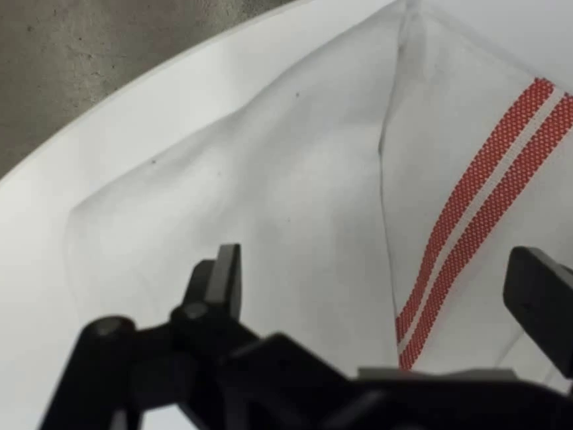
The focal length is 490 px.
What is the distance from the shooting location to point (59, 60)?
957 mm

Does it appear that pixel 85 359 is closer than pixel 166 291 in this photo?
Yes

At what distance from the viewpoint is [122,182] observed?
230mm

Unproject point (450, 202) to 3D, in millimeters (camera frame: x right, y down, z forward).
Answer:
(72, -6, 215)

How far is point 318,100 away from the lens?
8.28 inches

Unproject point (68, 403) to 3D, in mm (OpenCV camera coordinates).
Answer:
(-38, 33, 84)

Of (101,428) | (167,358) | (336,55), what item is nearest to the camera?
(101,428)

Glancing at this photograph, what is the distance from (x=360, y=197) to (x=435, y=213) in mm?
34

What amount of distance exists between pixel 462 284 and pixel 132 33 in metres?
0.902

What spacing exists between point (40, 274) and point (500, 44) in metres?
0.239

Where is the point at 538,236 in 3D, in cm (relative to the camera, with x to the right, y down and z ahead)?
(11.0, 1.0, 21.4)

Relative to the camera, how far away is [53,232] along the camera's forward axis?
0.238 metres

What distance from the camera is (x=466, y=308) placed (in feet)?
0.745

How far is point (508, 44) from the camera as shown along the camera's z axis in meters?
0.202

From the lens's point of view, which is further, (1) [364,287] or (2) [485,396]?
(1) [364,287]

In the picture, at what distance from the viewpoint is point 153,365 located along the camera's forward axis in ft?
0.332

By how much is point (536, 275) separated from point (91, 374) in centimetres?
12.1

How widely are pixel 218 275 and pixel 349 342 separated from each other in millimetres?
127

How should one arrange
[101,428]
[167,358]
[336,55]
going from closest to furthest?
[101,428]
[167,358]
[336,55]

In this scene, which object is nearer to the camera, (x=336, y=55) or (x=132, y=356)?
(x=132, y=356)

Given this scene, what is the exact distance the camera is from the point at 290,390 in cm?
8.5

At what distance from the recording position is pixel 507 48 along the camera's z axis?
0.203 meters

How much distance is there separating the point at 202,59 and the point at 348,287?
0.125 metres
